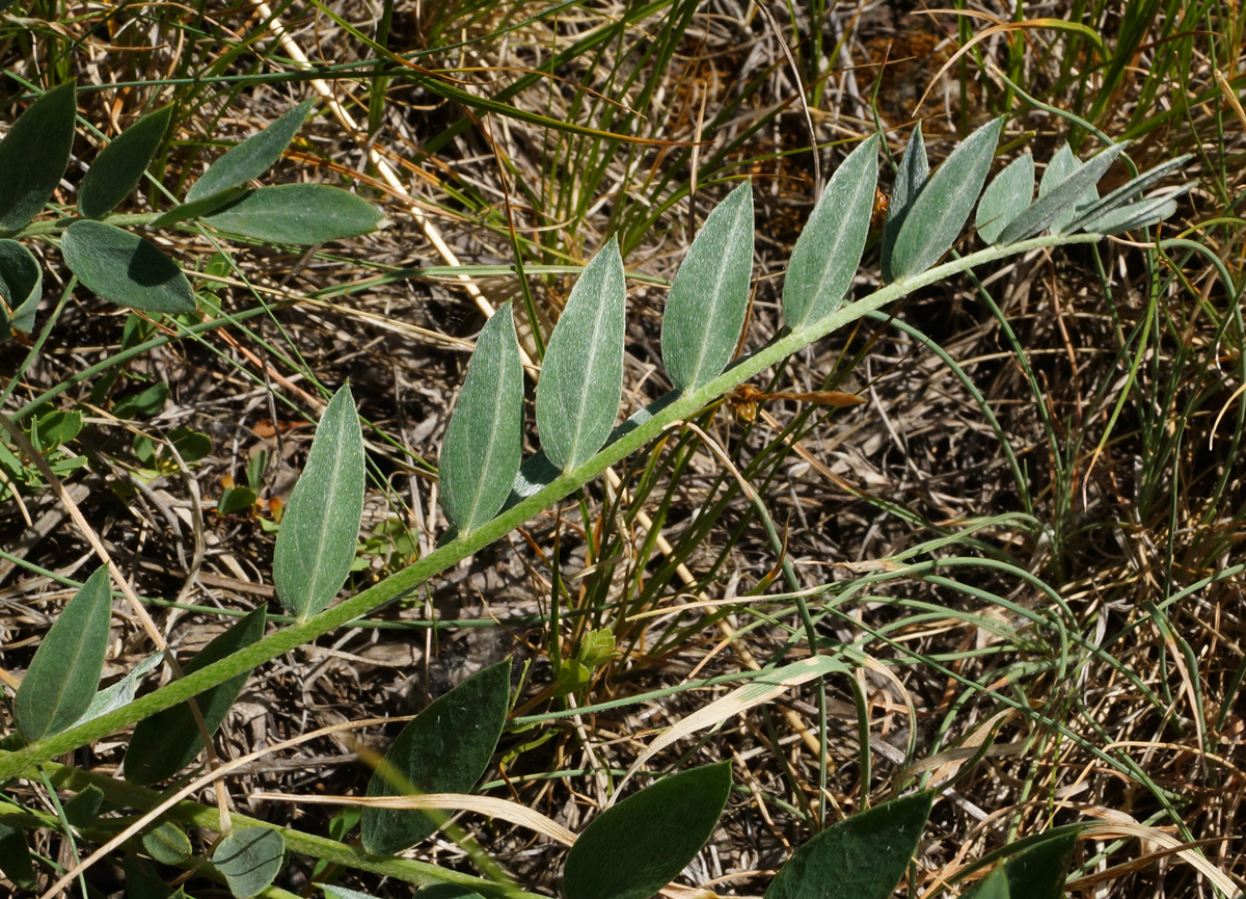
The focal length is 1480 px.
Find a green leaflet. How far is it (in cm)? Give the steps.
Location: (585, 364)
Endpoints: (562, 469), (612, 237)
Apparent size = sqrt((612 - 562)**2 + (469 - 237)**2) = 237 px
Physical size ~ 2.4 cm
Depth = focal length * physical size / apparent size = 1480 * 2.4 / 237 = 15.0 cm
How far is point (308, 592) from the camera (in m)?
0.14
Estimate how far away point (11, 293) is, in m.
0.16
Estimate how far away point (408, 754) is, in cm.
14.8
